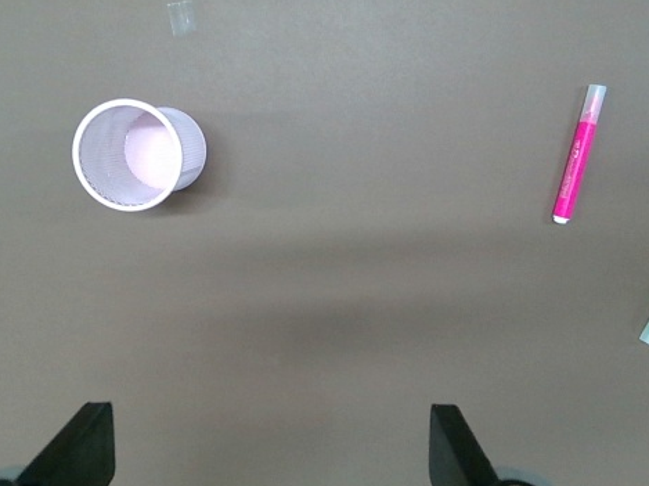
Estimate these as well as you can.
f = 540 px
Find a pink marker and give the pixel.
x=579, y=154

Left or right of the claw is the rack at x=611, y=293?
I don't see the rack anywhere in the frame.

